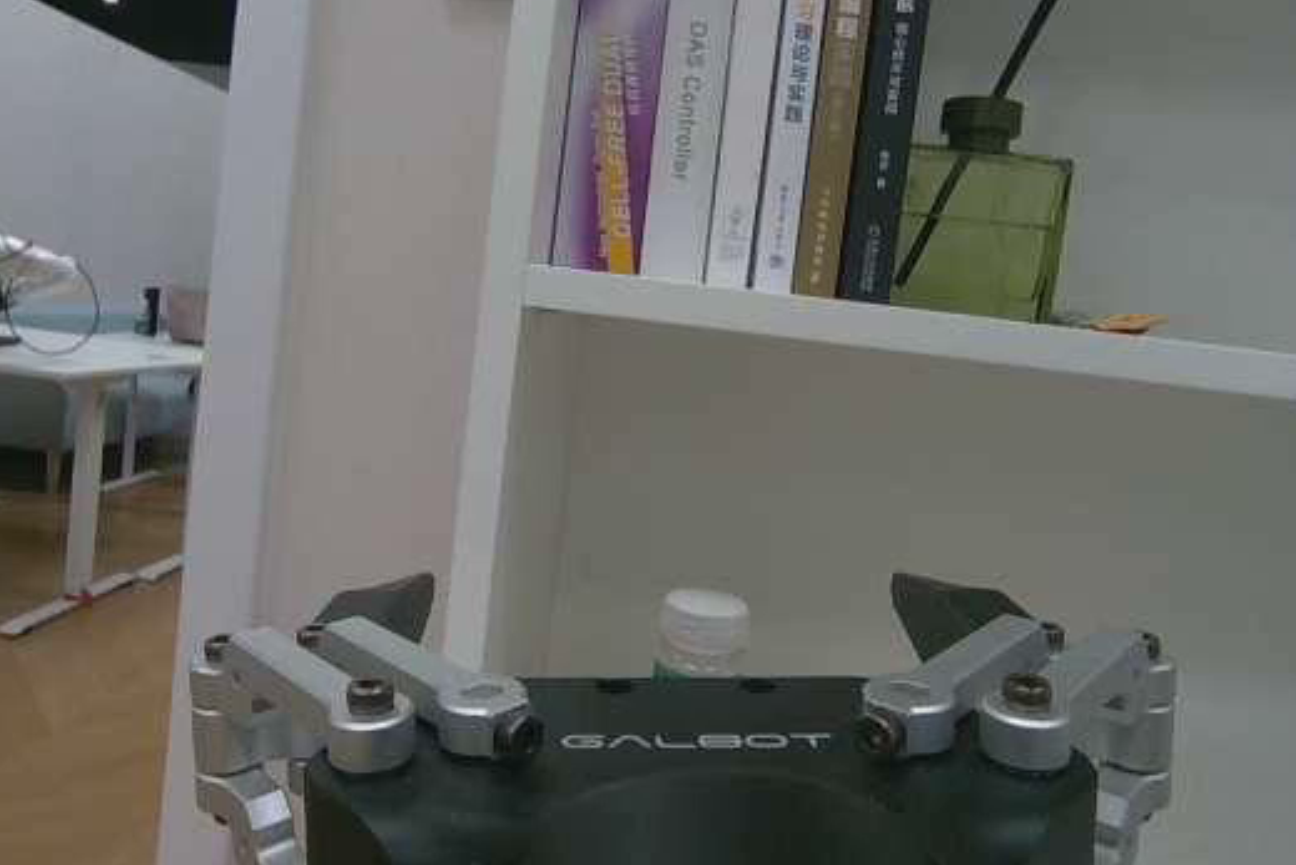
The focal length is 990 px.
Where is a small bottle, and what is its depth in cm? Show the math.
Location: (701, 621)
Edges: (659, 633), (748, 633)
Size in pixels = 748 - 659 = 89 px
True size ≈ 4.1 cm
Distance from the camera = focal length * true size / size in pixels = 990 * 4.1 / 89 = 45.6 cm
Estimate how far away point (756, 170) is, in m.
0.454
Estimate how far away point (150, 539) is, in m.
3.591
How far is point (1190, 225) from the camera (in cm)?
61.6
